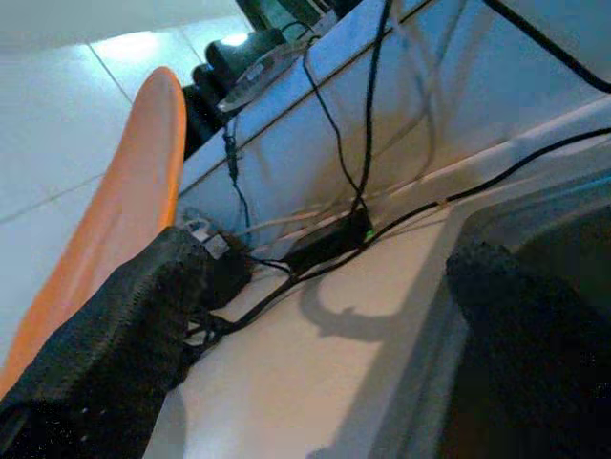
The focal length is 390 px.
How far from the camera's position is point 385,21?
35.1 centimetres

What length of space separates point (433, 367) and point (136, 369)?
216 millimetres

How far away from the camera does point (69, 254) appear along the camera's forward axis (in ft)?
0.814

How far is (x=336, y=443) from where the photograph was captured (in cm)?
23.3

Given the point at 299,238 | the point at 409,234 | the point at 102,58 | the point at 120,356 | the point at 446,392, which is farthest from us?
the point at 102,58

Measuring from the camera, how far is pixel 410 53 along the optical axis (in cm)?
37.2

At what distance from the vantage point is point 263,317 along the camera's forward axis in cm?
49.7

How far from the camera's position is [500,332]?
0.079 m

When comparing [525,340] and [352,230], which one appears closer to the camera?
[525,340]

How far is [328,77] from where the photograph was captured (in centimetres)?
42.9

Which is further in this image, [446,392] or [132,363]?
[446,392]

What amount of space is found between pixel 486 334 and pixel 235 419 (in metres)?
0.301

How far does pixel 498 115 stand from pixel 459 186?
86 mm

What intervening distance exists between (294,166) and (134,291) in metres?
0.473

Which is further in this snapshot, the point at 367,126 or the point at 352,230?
the point at 352,230

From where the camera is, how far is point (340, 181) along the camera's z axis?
0.505 metres

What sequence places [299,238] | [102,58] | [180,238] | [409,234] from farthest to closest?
[102,58], [299,238], [409,234], [180,238]

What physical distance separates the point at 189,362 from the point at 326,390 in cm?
28.0

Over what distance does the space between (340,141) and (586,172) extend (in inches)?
9.94

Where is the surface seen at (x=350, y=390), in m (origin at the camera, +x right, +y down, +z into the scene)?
(0.032, 0.119, 0.268)

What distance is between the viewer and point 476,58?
0.353 metres

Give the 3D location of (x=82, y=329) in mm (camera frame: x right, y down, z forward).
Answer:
(-37, 18, 63)

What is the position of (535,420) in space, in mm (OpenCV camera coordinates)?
(42, 36, 68)
